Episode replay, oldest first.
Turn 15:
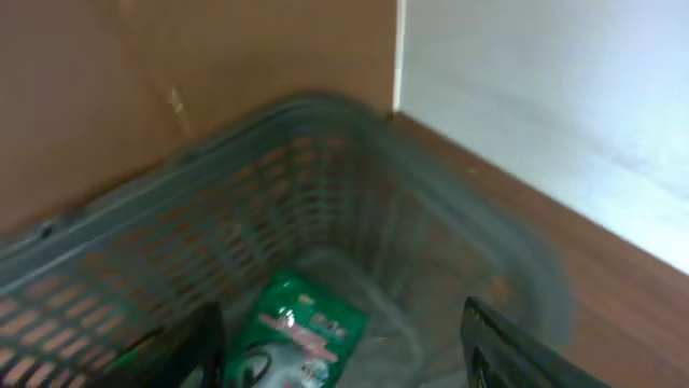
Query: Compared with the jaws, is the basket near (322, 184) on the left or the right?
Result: left
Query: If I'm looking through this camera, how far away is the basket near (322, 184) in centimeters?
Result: 44.0 centimeters
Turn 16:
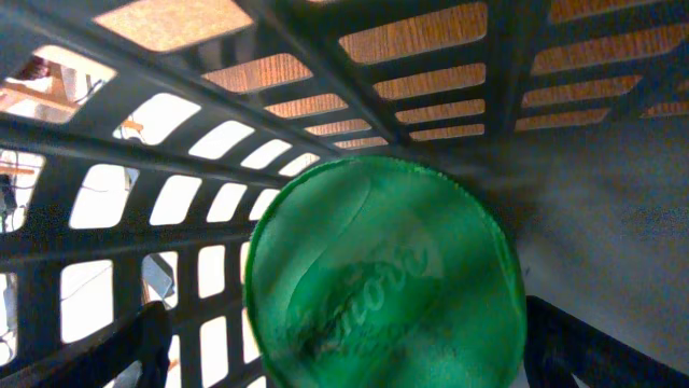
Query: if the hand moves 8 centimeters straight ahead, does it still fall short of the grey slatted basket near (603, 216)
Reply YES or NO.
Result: NO
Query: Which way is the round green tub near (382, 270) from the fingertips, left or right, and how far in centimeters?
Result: right: 0.9 centimeters
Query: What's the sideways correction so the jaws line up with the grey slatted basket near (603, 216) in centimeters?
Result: right: 9.8 centimeters
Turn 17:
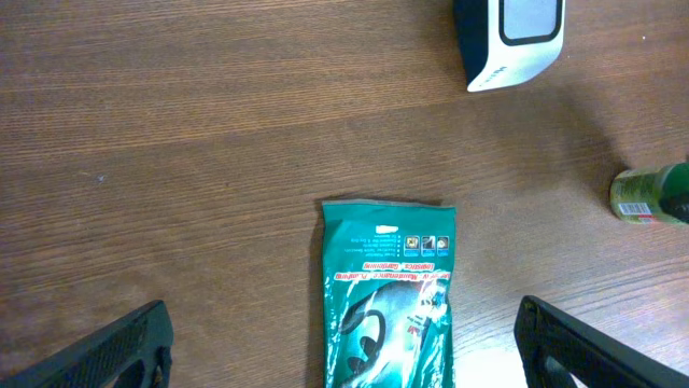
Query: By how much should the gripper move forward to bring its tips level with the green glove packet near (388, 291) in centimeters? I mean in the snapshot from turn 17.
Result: 19.2 centimeters
